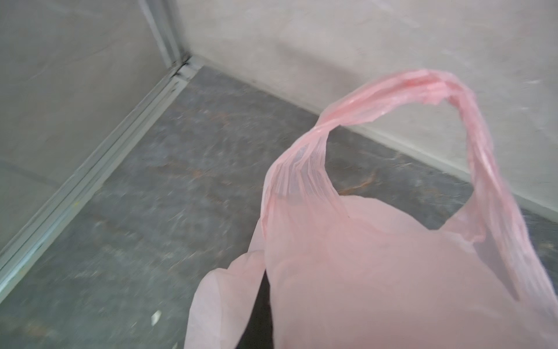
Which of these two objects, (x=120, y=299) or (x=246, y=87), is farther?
(x=246, y=87)

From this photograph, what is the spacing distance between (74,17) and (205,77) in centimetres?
16.4

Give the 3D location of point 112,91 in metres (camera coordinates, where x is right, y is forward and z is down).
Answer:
(-0.267, 0.314, -0.111)

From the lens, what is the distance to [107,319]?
206mm

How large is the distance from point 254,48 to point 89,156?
31.6 centimetres

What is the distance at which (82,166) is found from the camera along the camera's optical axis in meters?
0.312

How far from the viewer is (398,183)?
12.03 inches

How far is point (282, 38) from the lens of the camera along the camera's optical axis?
0.292 meters

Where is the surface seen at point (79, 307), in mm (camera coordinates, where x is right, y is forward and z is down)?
(-211, 207, 141)

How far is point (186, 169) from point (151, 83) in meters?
0.211

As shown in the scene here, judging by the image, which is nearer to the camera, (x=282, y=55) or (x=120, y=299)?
(x=120, y=299)

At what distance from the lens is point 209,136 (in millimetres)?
303

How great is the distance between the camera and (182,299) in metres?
0.219

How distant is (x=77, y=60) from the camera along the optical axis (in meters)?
0.256

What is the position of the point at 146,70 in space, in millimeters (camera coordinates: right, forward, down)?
(-240, 353, -160)

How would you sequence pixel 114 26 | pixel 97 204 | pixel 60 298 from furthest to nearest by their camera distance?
pixel 114 26 → pixel 97 204 → pixel 60 298

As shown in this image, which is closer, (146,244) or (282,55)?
(146,244)

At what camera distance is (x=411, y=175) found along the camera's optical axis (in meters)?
0.313

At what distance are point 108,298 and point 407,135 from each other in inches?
18.04

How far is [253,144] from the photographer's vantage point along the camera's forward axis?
1.003 ft

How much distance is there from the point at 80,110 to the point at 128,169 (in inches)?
4.44

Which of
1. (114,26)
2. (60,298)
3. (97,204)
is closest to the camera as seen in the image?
(60,298)

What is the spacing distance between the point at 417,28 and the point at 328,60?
0.108 metres
